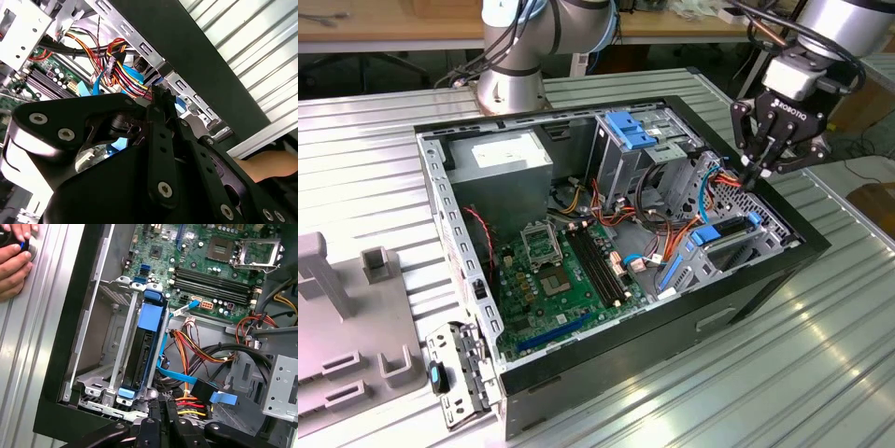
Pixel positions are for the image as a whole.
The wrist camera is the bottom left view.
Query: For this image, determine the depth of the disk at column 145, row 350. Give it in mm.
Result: 198
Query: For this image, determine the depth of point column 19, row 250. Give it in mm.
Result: 339
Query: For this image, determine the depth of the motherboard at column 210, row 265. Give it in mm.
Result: 329
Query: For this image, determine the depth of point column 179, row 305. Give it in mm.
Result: 333
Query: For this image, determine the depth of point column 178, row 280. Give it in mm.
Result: 326
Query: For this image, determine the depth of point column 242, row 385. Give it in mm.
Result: 282
